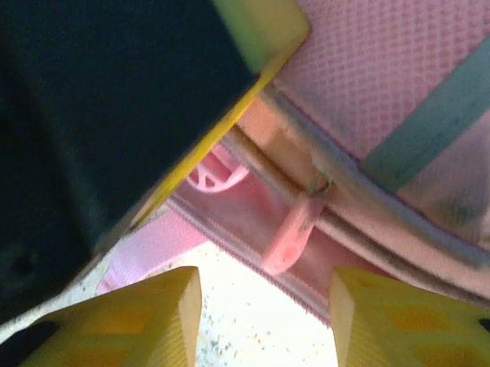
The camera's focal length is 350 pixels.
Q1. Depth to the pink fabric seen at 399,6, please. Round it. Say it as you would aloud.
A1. Seven centimetres.

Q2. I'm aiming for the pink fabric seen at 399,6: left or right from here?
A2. Right.

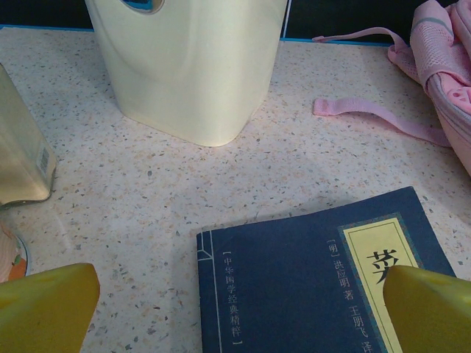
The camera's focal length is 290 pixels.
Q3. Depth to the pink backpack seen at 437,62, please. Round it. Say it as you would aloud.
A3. Twenty-seven centimetres.

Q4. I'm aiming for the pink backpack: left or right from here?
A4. Right.

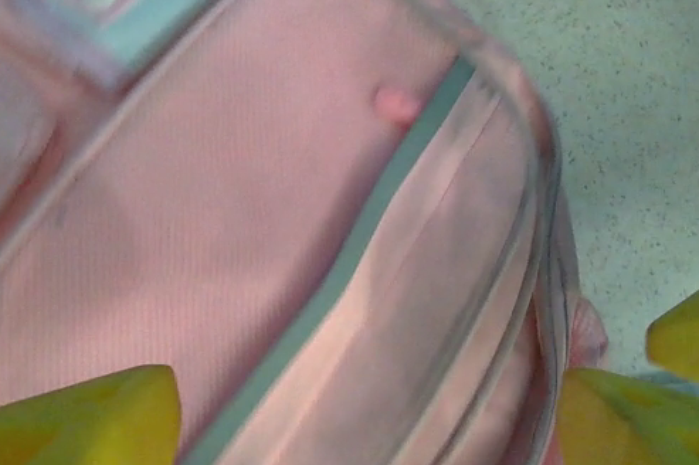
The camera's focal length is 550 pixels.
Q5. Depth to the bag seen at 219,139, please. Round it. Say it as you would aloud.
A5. Twenty-one centimetres.

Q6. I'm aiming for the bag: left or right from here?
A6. Left.

